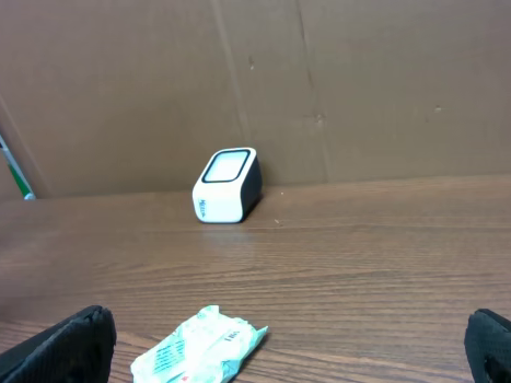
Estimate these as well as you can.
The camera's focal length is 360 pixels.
Q: in the gripper's own frame, how should the end effector translate to align with the teal packet?
[A] right: 9.0 cm; down: 18.3 cm
[B] right: 9.0 cm; up: 18.3 cm
[C] left: 9.0 cm; up: 18.3 cm
[D] left: 9.0 cm; down: 18.3 cm
-> D
What's the range from the camera to the teal packet?
[A] 47.7 cm
[B] 30.0 cm
[C] 18.8 cm
[D] 76.0 cm
-> B
